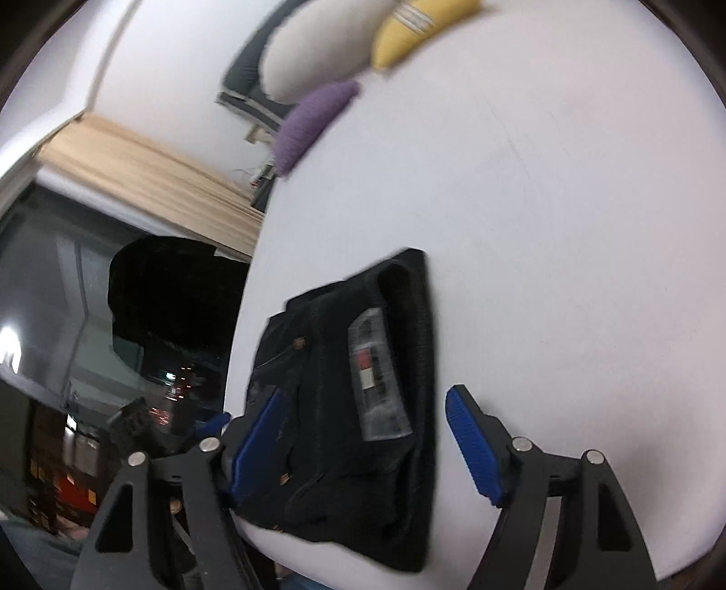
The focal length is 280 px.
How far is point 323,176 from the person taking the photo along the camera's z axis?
20.92 inches

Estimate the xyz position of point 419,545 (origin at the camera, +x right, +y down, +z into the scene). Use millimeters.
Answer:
(34, 139, 125)

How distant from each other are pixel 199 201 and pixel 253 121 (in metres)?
0.65

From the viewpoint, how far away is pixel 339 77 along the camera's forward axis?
864mm

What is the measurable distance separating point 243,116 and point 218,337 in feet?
4.76

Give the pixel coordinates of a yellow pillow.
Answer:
(421,27)

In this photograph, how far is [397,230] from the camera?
26.7cm

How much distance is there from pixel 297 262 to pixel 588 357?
415 millimetres

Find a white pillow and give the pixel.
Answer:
(313,59)

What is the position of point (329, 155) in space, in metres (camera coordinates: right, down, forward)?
(-0.082, -0.368, 0.575)

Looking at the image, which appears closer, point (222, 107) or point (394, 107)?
point (394, 107)

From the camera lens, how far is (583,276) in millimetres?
122

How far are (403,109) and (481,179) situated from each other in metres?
0.29

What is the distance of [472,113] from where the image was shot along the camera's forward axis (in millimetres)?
244

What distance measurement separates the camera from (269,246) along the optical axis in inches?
25.18

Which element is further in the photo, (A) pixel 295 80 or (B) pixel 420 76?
(A) pixel 295 80

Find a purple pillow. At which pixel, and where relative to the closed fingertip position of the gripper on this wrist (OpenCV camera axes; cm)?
(313,118), offset (-15.8, -64.3, 57.9)

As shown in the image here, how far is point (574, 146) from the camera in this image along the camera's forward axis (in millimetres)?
140

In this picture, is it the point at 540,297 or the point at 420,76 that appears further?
the point at 420,76

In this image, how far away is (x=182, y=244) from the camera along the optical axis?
45.87 inches
